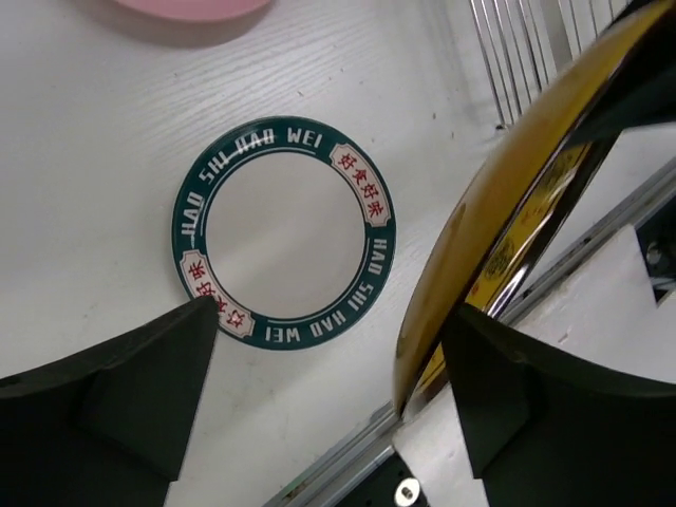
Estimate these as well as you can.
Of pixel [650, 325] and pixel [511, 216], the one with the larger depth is pixel [650, 325].
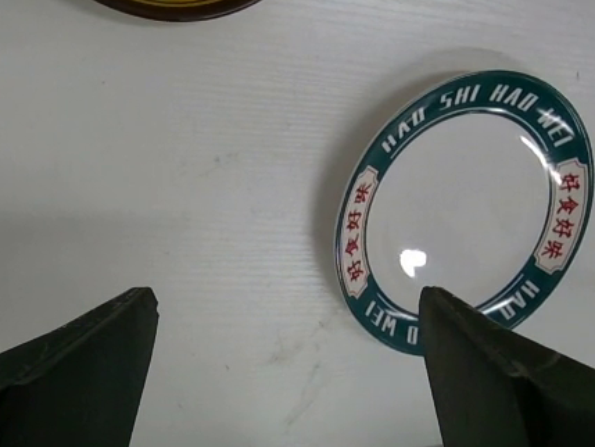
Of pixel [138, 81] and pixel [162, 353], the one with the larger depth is pixel [162, 353].
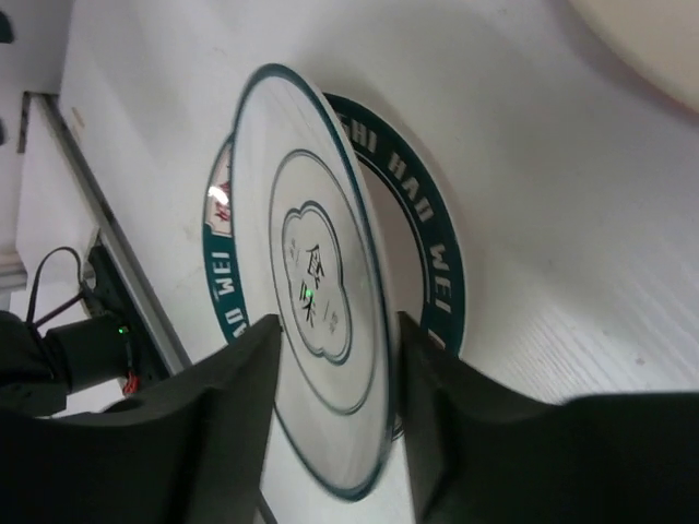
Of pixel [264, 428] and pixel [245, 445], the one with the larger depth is pixel [264, 428].
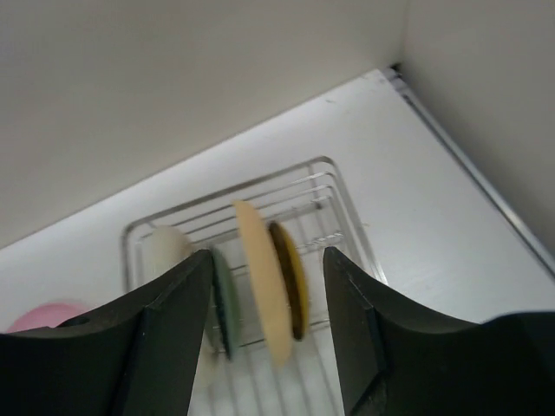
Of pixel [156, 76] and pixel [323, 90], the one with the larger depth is pixel [323, 90].
